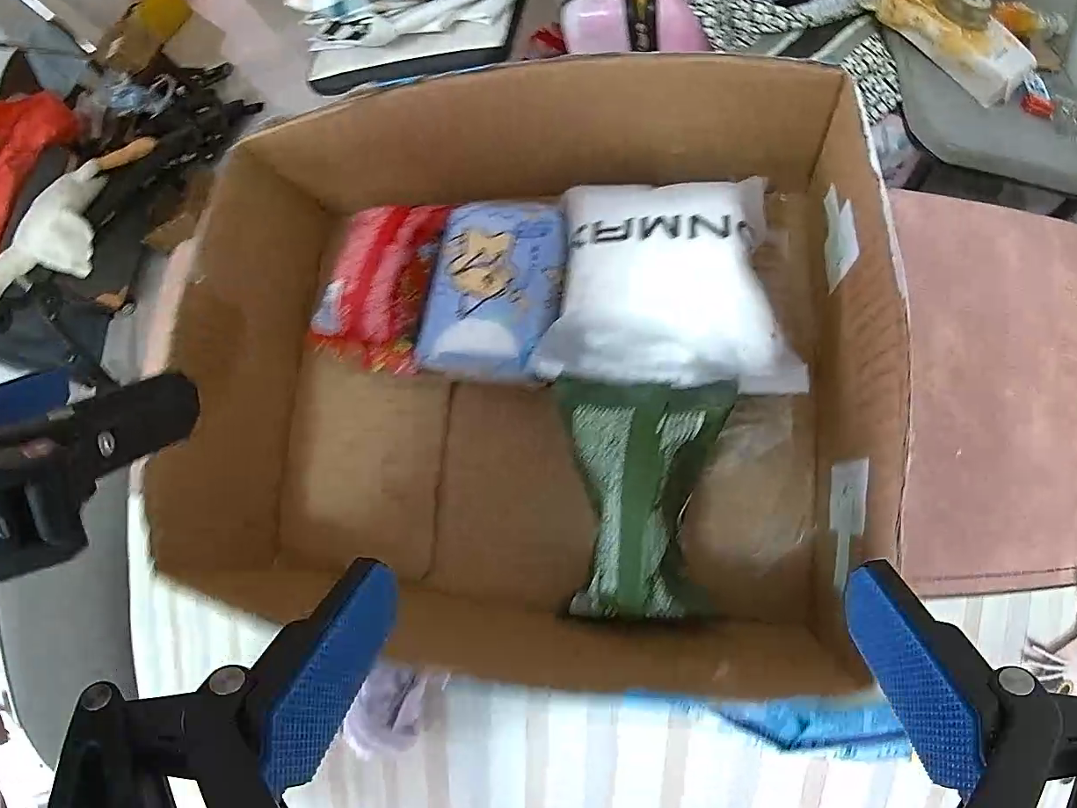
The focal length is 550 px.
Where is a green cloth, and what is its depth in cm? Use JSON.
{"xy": [642, 489], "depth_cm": 20.1}
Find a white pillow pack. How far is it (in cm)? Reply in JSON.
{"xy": [668, 287], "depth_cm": 20.5}
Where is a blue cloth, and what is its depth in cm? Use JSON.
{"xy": [809, 726], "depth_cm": 22.3}
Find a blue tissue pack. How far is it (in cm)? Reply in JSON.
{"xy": [492, 287], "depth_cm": 24.4}
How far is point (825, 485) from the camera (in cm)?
23.6
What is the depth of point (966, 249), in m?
0.262
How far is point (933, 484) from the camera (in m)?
0.243
